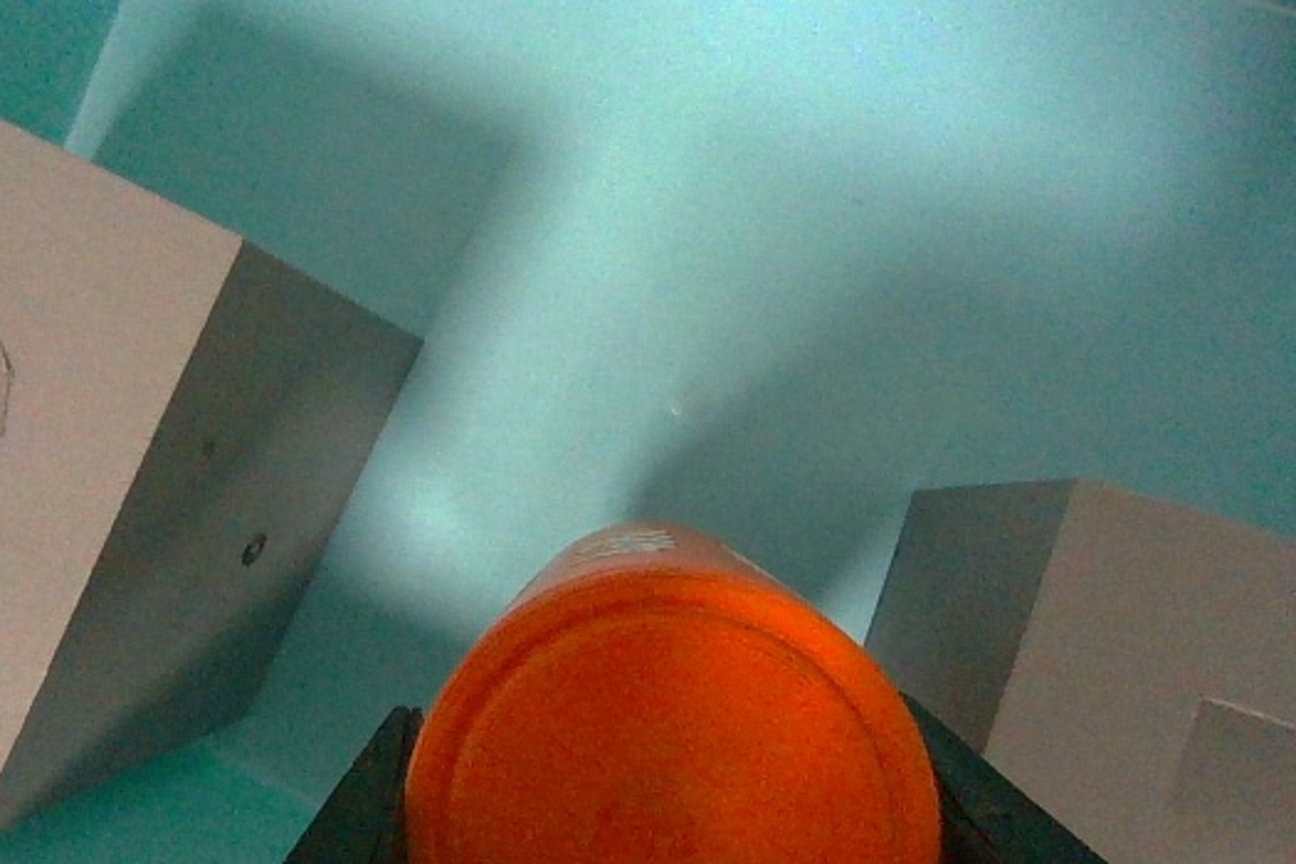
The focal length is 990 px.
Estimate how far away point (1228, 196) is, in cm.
18.4
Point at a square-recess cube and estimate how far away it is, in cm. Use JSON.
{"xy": [1144, 689], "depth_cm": 11.0}
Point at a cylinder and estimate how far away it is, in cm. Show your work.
Location: (675, 820)
Endpoints: (408, 819), (939, 819)
Apparent size = 939 - 408 = 531 px
Physical size ≈ 4.4 cm
Depth = focal length · physical size / apparent size = 990 · 4.4 / 531 = 8.2 cm
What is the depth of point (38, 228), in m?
0.133
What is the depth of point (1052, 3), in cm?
18.9
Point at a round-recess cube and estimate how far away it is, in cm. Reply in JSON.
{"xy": [11, 519], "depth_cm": 13.2}
